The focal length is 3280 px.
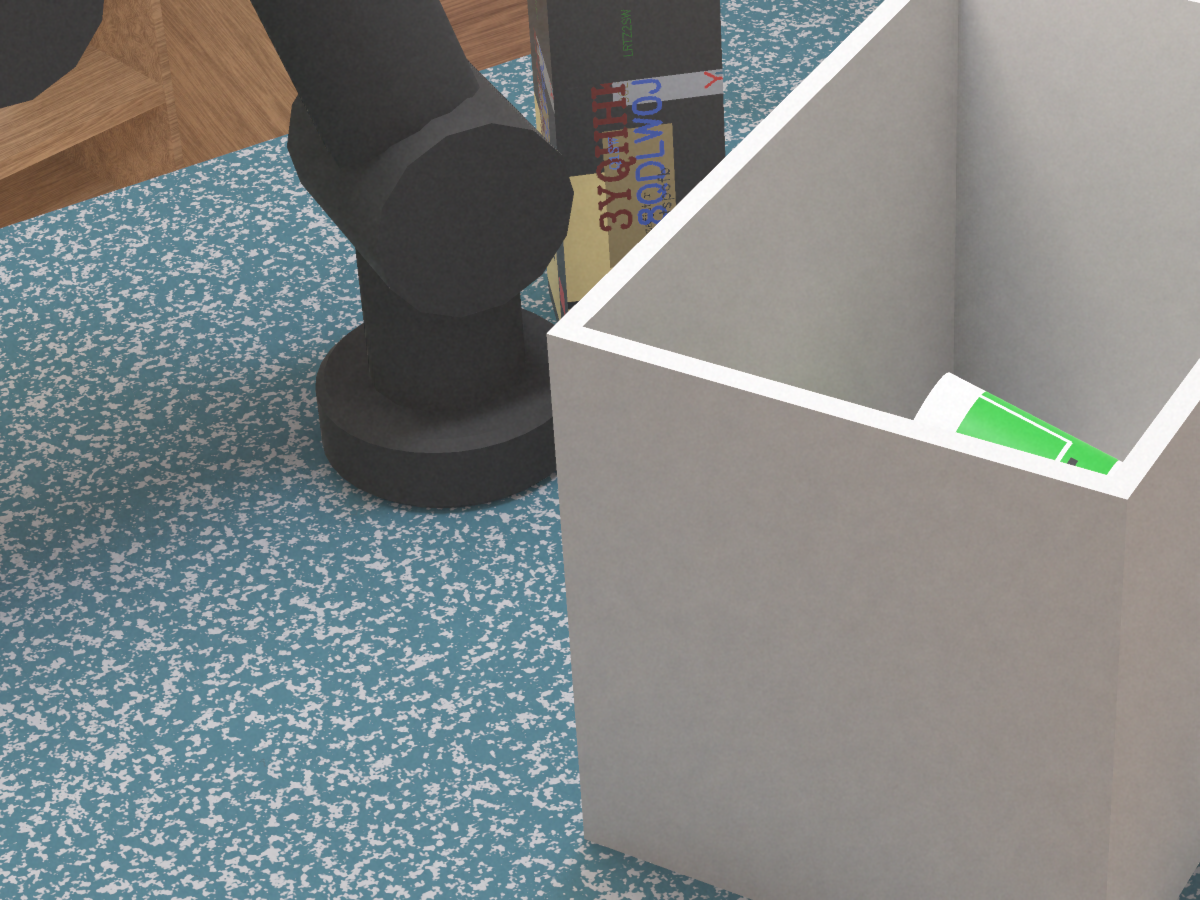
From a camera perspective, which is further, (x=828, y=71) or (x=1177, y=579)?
(x=828, y=71)

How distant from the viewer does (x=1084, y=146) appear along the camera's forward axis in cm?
126.8

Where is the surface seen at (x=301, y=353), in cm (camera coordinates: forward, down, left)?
(144.5, -4.2, 13.1)

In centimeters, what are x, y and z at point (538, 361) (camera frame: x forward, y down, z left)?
(136.8, -3.7, 2.6)

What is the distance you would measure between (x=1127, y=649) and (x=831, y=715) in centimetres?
11.6

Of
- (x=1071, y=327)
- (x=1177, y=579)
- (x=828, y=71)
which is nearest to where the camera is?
(x=1177, y=579)

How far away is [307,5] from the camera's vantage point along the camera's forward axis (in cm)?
121.6

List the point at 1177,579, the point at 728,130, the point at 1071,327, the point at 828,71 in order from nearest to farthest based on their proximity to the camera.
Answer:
1. the point at 1177,579
2. the point at 828,71
3. the point at 1071,327
4. the point at 728,130

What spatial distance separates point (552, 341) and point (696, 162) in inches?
12.67

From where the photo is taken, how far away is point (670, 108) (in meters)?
1.343

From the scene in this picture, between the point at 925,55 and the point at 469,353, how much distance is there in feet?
0.735

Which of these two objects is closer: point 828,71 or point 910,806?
point 910,806

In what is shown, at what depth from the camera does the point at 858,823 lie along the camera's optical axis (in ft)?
3.621

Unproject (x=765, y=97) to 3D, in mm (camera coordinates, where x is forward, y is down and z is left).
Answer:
(1604, -172, -81)

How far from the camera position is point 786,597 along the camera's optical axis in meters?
1.063

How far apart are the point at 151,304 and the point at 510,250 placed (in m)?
0.253

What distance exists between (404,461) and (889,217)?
0.225 meters

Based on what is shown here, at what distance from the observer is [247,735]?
4.065 feet

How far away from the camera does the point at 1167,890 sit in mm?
1128

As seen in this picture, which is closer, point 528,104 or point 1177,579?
point 1177,579

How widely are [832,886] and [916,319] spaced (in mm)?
277

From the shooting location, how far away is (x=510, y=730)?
4.046 ft

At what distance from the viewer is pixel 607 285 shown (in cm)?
107.5
